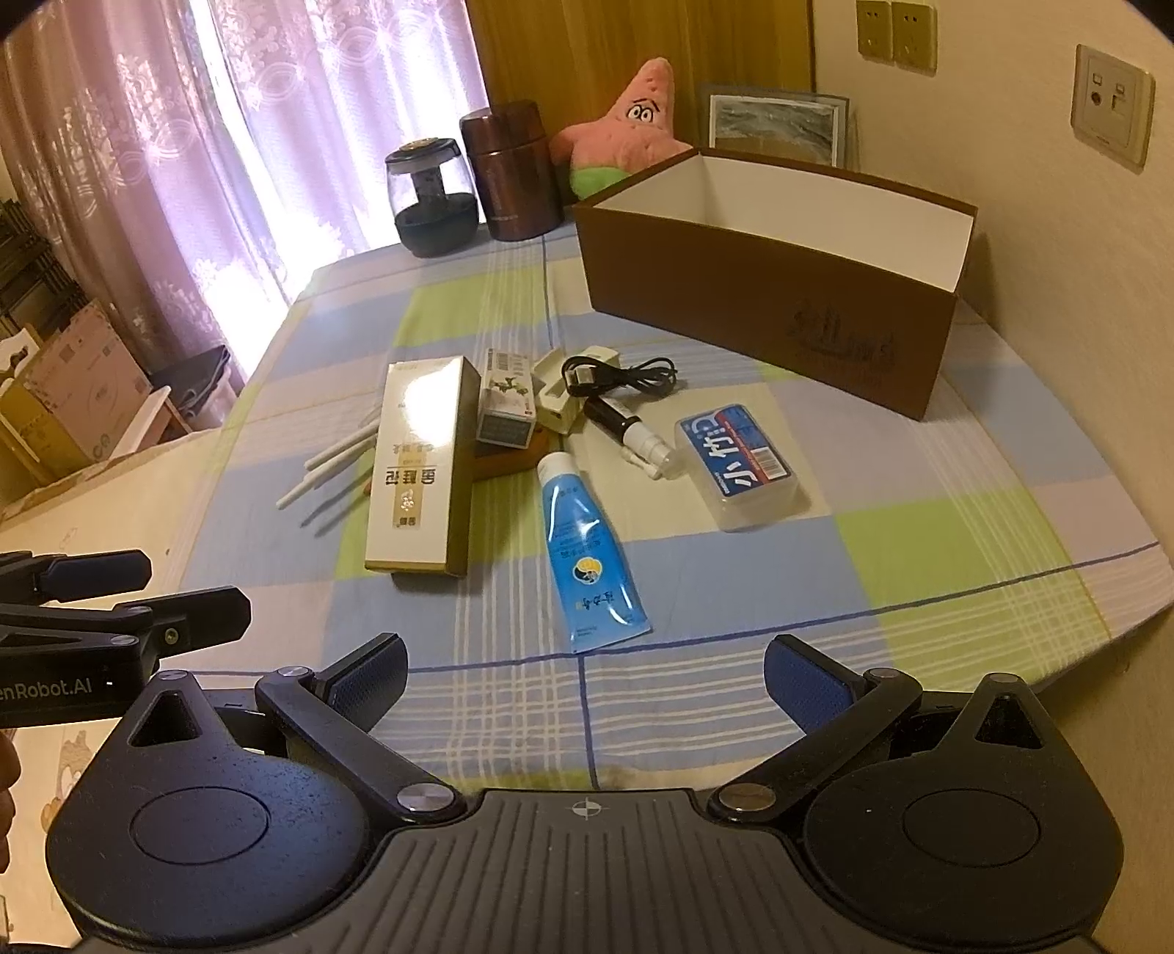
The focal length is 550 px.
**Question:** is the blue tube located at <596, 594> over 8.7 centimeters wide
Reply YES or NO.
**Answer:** NO

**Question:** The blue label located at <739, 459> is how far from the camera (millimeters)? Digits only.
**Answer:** 337

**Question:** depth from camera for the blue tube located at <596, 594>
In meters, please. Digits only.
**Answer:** 0.323

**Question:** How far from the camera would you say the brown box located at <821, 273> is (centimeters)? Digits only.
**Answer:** 34.3

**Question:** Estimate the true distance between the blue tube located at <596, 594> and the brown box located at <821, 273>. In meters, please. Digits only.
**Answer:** 0.274

